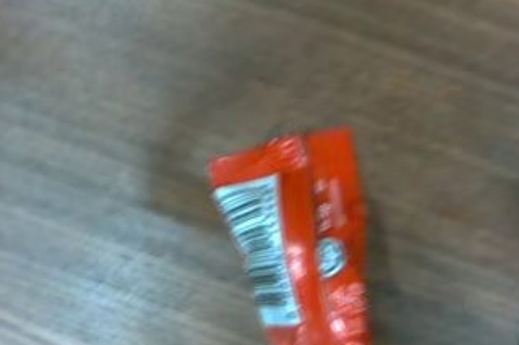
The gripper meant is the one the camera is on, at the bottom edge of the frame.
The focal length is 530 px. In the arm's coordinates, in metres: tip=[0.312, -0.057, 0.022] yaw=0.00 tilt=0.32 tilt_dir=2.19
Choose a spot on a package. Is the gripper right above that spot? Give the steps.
Package: at (289, 198)
Going straight down, the gripper lands at: (267, 297)
Offset right in the picture ~ 0.003 m
Offset up in the picture ~ 0.021 m
Picture right, in the arm's axes = (cos(yaw), sin(yaw)) = (cos(0.00), sin(0.00)) = (1.000, 0.000)
Picture up, in the arm's axes = (-sin(yaw), cos(yaw)) = (0.000, 1.000)
Move = offset right * picture right + offset up * picture up = 0.003 * (1.000, 0.000) + 0.021 * (0.000, 1.000) = (0.003, 0.021) m
New position = tip + move = (0.312, -0.057) + (0.003, 0.021) = (0.315, -0.036) m
Length of the move = sqrt(0.003**2 + 0.021**2) = 0.021 m
Lined up (within 0.02 m)? 0.021 >= 0.02, so no
